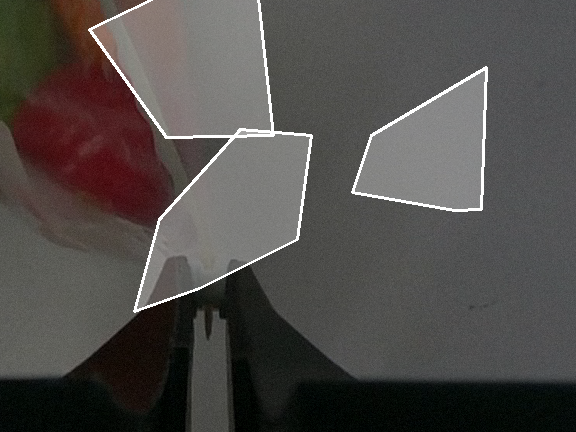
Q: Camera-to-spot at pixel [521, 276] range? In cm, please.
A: 46.5 centimeters
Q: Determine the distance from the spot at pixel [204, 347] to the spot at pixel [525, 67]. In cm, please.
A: 33.5 centimeters
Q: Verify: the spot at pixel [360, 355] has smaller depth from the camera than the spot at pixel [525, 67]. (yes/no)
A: yes
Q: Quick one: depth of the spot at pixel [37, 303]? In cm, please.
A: 37.6 centimeters
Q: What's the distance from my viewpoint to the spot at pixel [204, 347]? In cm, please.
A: 39.7 centimeters
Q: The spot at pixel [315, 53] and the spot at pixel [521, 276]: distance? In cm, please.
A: 22.4 centimeters
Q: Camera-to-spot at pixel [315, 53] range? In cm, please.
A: 45.8 centimeters
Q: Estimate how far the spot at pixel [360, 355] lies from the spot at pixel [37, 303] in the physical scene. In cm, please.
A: 21.8 centimeters
